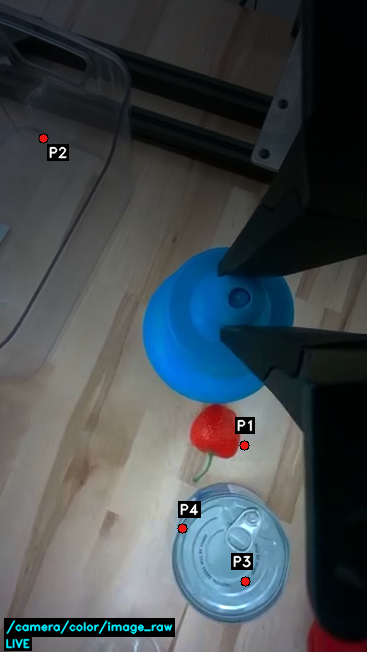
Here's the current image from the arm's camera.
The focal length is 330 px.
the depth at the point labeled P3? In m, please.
0.236

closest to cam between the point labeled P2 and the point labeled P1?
point labeled P1

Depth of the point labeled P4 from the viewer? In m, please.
0.241

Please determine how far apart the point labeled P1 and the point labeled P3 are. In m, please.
0.094

